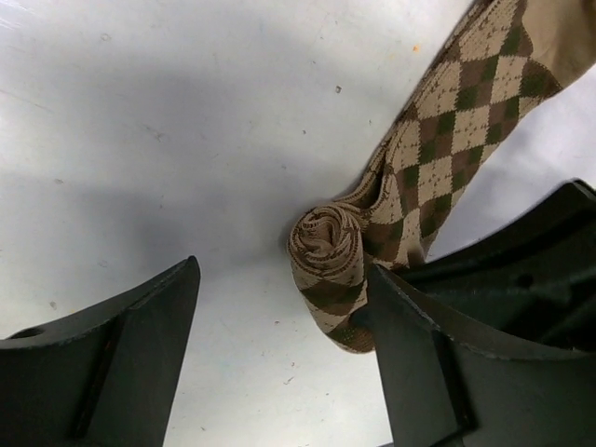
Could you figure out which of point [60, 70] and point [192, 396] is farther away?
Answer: point [192, 396]
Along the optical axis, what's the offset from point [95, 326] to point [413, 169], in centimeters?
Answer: 11
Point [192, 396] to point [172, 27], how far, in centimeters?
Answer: 18
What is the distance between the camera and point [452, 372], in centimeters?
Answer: 7
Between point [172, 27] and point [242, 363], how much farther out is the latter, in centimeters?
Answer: 9
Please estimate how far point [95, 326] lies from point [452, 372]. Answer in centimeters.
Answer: 7
